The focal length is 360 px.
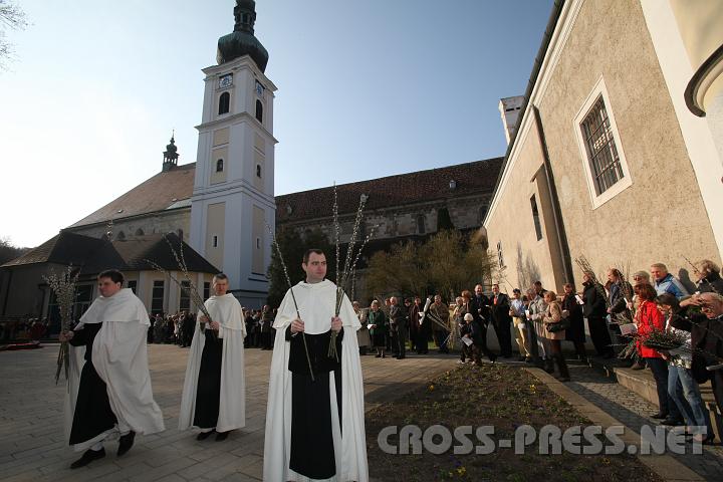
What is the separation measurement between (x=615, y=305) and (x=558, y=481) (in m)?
4.69

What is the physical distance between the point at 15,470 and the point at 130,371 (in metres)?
1.21

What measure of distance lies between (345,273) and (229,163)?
34007 millimetres

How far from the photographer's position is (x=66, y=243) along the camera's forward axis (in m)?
30.2

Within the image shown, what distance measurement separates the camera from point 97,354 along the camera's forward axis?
4.10m

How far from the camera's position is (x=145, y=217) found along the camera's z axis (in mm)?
40094

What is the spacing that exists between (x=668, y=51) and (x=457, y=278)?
54.8 ft

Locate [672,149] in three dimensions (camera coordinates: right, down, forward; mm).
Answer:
(4912, -1452, 5637)

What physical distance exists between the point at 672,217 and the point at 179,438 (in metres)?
8.05

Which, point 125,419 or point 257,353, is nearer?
point 125,419

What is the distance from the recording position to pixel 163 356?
46.5ft

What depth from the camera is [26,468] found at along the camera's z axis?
3.54 meters

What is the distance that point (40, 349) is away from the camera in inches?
755

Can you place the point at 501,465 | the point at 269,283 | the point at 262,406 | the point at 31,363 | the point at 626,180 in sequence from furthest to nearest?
the point at 269,283, the point at 31,363, the point at 626,180, the point at 262,406, the point at 501,465

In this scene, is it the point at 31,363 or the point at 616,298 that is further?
the point at 31,363

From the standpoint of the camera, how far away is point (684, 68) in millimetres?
5094

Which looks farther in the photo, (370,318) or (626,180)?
(370,318)

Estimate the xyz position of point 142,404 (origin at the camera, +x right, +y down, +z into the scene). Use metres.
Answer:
(-2.60, 1.93, 4.23)

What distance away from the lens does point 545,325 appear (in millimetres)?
7203

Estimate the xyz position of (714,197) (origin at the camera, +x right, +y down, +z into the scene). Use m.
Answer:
(4.84, -0.60, 4.89)

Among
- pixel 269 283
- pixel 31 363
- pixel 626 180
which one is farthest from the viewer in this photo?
pixel 269 283

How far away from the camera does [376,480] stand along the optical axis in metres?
3.11

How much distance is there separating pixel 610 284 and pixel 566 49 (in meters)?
6.00
